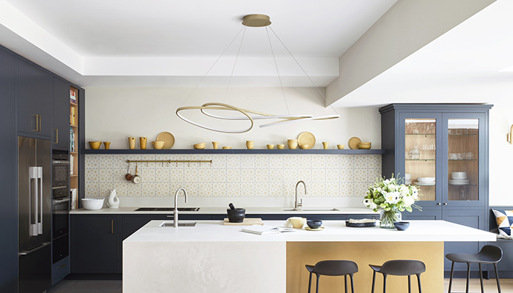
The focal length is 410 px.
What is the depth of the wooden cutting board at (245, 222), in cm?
394.3
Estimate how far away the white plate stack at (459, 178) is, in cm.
545.3
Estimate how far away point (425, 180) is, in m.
5.42
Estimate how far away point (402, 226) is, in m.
3.59
